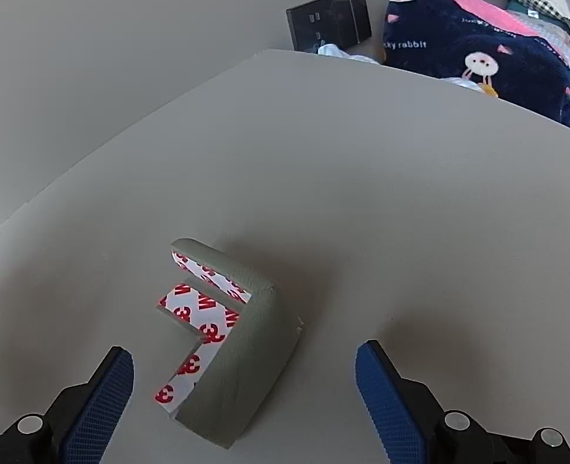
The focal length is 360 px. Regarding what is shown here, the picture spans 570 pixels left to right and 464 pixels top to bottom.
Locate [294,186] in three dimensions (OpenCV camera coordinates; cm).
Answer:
(0.5, -2.6, 20.5)

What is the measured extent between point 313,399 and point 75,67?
300mm

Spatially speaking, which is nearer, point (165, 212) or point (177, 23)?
point (165, 212)

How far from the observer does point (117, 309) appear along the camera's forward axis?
0.164 meters

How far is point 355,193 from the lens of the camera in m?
0.193

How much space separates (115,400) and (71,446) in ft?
0.099

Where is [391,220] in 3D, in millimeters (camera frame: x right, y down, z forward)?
(54, -6, 176)

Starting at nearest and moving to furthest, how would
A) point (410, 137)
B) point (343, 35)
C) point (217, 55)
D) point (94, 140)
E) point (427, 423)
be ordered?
1. point (427, 423)
2. point (410, 137)
3. point (94, 140)
4. point (217, 55)
5. point (343, 35)

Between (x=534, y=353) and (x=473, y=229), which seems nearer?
(x=534, y=353)

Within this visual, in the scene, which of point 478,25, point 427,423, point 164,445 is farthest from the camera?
point 478,25

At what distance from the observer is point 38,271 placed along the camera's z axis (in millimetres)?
195

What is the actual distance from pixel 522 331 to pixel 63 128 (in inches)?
13.56

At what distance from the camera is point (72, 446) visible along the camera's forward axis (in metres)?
0.061

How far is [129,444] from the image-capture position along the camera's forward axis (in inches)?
4.54

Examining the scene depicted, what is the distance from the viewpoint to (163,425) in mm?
121

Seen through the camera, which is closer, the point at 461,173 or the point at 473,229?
the point at 473,229

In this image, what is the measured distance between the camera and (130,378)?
0.103m

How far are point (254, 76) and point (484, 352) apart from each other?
0.310 m

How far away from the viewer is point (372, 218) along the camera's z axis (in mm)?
179

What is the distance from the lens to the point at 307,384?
12.6cm

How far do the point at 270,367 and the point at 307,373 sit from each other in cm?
1.9

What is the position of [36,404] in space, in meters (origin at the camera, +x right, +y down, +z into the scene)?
(-0.119, 0.083, 0.130)

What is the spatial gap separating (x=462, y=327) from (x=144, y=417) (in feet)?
0.439
